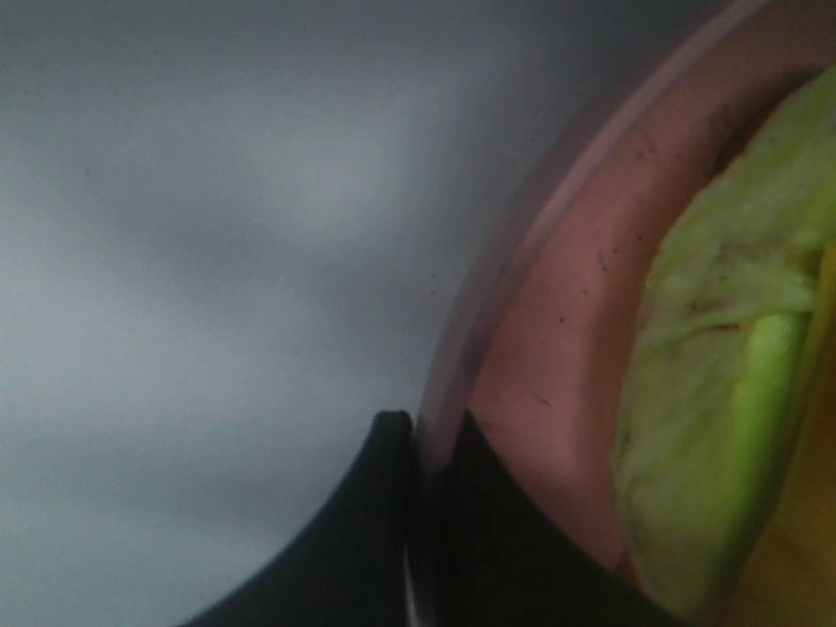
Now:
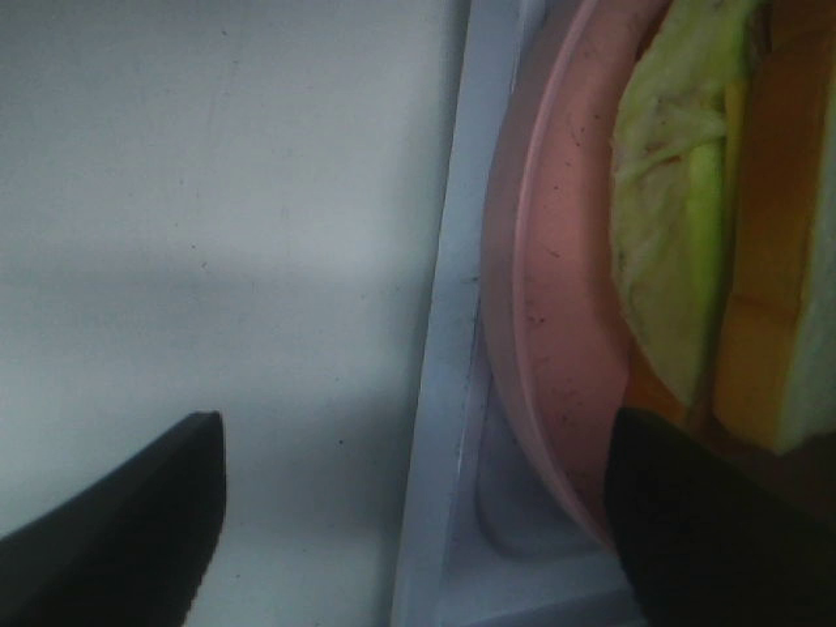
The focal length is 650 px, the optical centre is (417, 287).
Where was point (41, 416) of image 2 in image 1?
[268, 370]
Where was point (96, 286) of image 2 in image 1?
[353, 283]
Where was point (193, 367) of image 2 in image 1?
[391, 374]
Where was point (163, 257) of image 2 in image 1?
[411, 279]
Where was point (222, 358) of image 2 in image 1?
[415, 375]
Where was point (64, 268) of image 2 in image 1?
[339, 261]
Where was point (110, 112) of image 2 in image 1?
[428, 151]
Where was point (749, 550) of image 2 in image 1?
on the gripper
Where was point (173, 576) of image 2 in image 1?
on the gripper
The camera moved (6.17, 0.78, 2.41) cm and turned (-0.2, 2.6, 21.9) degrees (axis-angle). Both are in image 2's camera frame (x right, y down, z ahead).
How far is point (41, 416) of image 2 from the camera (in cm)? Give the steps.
Match in image 1: (268, 370)
Lens distortion: small
Corrected for the turn = (268, 370) rotated by (0.2, -2.6, -21.9) degrees = (279, 424)
Parallax in x = 279 - 41 = 238 px
Pixels from centre = 279 - 417 = -138 px
Depth = (focal length * move right - pixels from centre * move ahead) / parallax = (650 * 6.17 - (-138) * 2.41) / 238 = (4010.5 - (-332.58)) / 238 = 4343.08 / 238 = 18.2 cm
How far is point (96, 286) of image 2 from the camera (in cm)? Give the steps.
Match in image 1: (353, 283)
Lens distortion: small
Corrected for the turn = (353, 283) rotated by (0.2, -2.6, -21.9) degrees = (327, 311)
Parallax in x = 327 - 96 = 231 px
Pixels from centre = 327 - 417 = -90 px
Depth = (focal length * move right - pixels from centre * move ahead) / parallax = (650 * 6.17 - (-90) * 2.41) / 231 = (4010.5 - (-216.9)) / 231 = 4227.4 / 231 = 18.3 cm
